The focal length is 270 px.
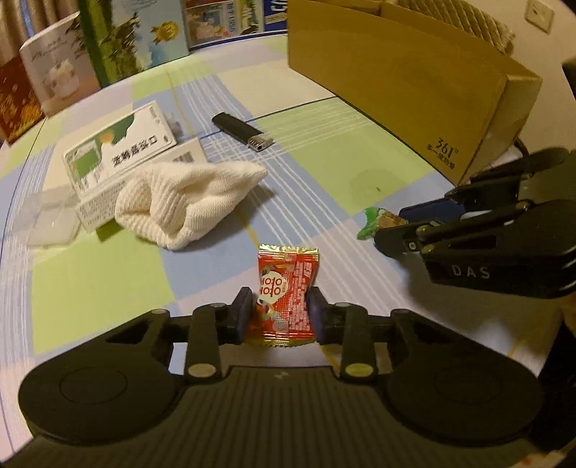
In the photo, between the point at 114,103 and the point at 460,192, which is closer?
the point at 460,192

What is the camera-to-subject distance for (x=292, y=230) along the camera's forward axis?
0.208 meters

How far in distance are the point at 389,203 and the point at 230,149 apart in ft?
0.549

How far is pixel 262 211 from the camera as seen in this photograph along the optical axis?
0.722ft

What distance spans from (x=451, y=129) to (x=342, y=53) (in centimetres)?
16.9

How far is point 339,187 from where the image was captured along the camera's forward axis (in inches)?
9.30

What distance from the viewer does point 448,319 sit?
0.159 metres

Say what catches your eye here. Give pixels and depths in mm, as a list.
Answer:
- green snack packet (373, 223): 194 mm
- red snack packet (286, 288): 154 mm

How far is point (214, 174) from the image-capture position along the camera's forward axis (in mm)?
173

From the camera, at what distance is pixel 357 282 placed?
0.591 ft

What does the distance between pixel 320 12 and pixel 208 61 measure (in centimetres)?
26.0

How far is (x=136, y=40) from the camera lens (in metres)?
0.376

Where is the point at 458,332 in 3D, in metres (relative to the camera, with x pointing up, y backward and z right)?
(-0.074, -0.152, 0.127)

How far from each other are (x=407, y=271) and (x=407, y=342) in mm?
126

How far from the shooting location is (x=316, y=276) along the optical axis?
184 mm

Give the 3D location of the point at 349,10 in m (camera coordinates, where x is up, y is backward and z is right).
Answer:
(0.251, -0.226, 0.078)

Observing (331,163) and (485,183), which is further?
(331,163)

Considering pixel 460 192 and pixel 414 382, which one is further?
pixel 460 192
